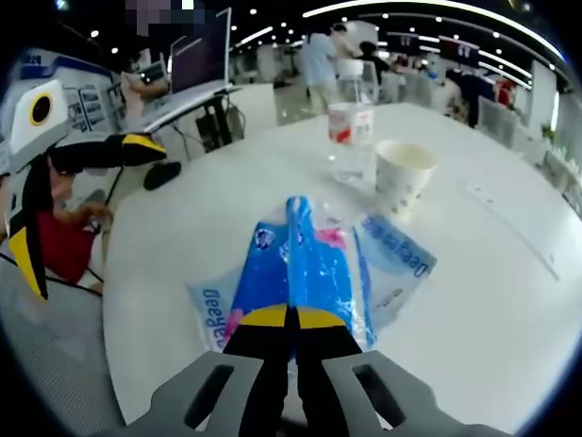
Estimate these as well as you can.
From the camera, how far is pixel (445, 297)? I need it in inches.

5.5 inches

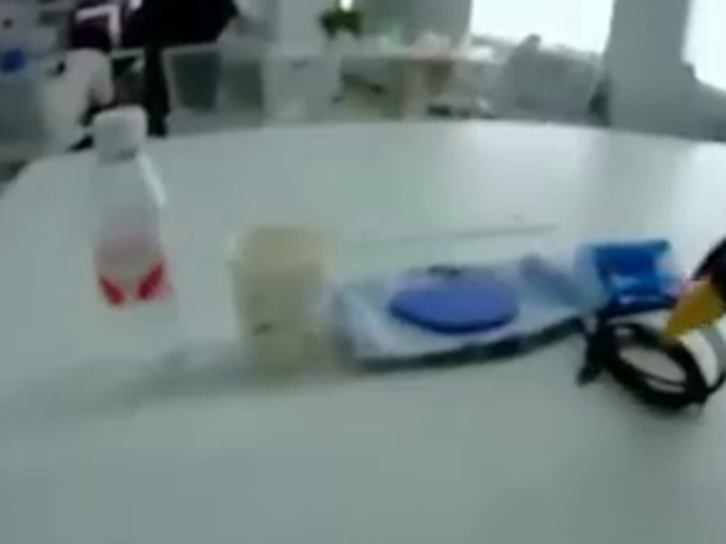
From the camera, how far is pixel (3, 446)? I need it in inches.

10.8 inches

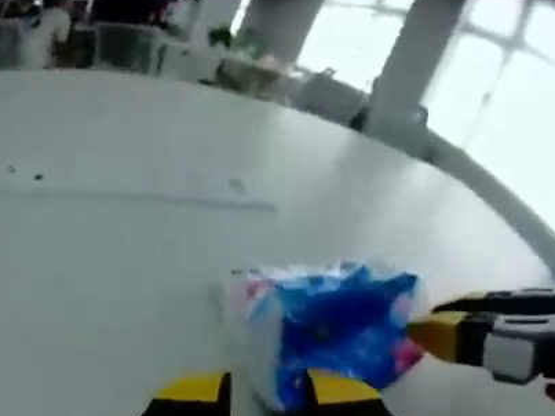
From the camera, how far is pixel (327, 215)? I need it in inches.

12.6 inches

